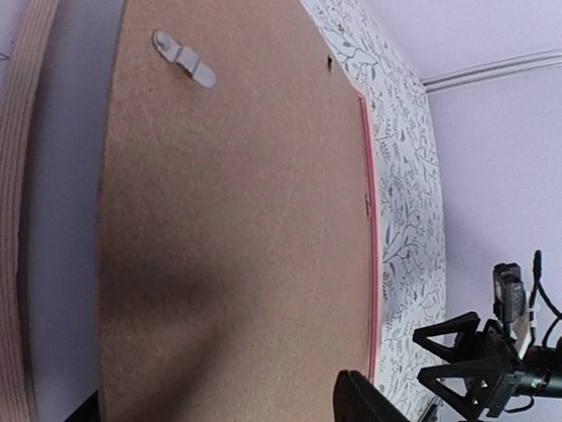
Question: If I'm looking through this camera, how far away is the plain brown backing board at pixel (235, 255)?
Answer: 127 mm

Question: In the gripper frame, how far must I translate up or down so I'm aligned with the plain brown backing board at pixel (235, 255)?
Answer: up by 19 mm

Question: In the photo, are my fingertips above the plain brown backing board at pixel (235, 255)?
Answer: no

